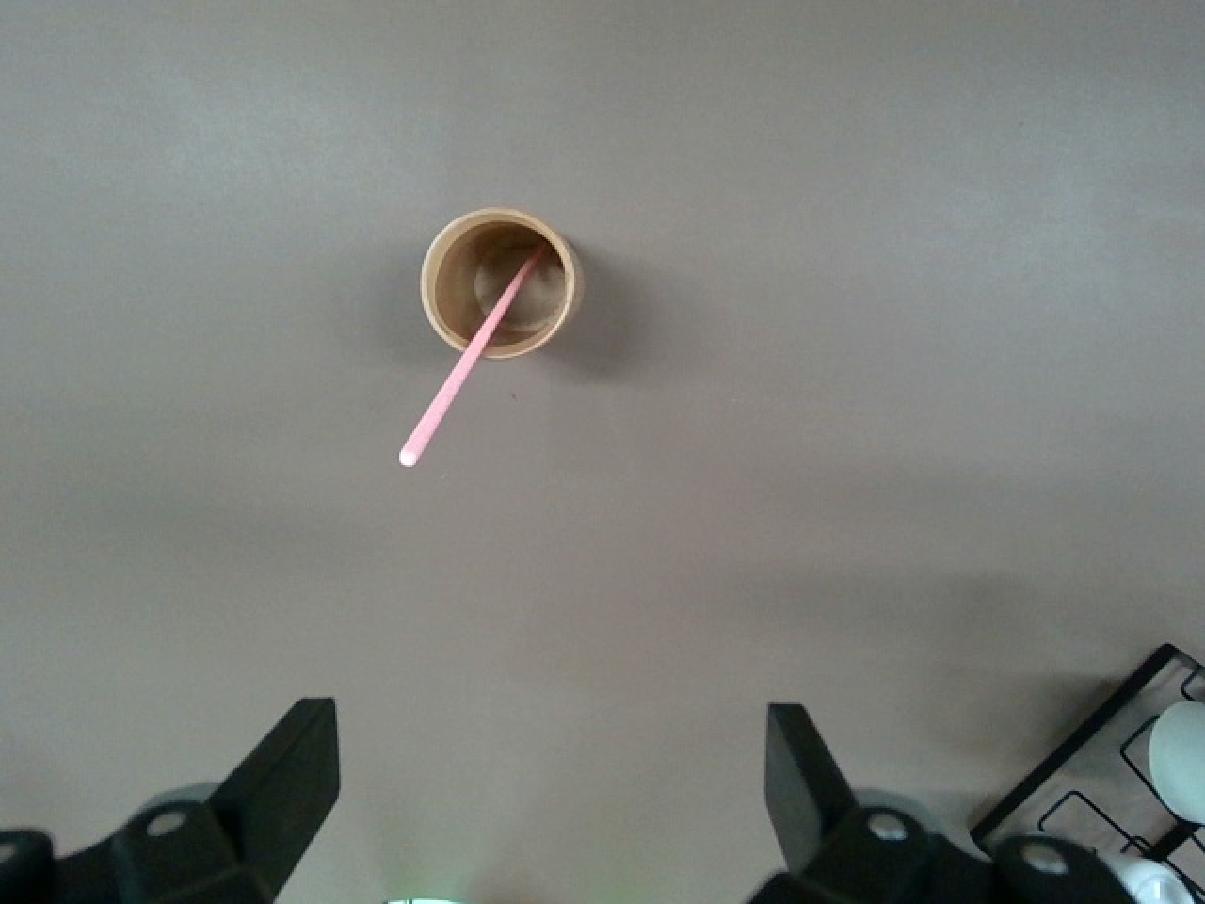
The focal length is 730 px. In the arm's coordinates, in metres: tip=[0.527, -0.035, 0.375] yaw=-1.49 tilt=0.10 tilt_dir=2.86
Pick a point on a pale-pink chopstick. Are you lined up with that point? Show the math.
Pale-pink chopstick: pixel (441, 403)
Where the gripper would land: (604, 430)
Error right in the image ~ -0.074 m
Error up in the image ~ 0.044 m
Image right, in the arm's axes = (cos(yaw), sin(yaw)) = (cos(-1.49), sin(-1.49)) = (0.081, -0.997)
Image up, in the arm's axes = (-sin(yaw), cos(yaw)) = (0.997, 0.081)
Move = error right * image right + error up * image up = -0.074 * (0.081, -0.997) + 0.044 * (0.997, 0.081) = (0.038, 0.077) m
New position = tip + move = (0.527, -0.035) + (0.038, 0.077) = (0.565, 0.042) m
Length of the move = sqrt(0.038**2 + 0.077**2) = 0.086 m
Lined up (within 0.02 m)? 0.086 >= 0.02, so no
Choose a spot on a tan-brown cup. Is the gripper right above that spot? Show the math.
Tan-brown cup: pixel (462, 283)
Where the gripper would land: (604, 430)
Error right in the image ~ -0.087 m
Error up in the image ~ 0.104 m
Image right, in the arm's axes = (cos(yaw), sin(yaw)) = (cos(-1.49), sin(-1.49)) = (0.081, -0.997)
Image up, in the arm's axes = (-sin(yaw), cos(yaw)) = (0.997, 0.081)
Move = error right * image right + error up * image up = -0.087 * (0.081, -0.997) + 0.104 * (0.997, 0.081) = (0.097, 0.095) m
New position = tip + move = (0.527, -0.035) + (0.097, 0.095) = (0.624, 0.060) m
Length of the move = sqrt(0.097**2 + 0.095**2) = 0.136 m
Lined up (within 0.02 m)? 0.136 >= 0.02, so no
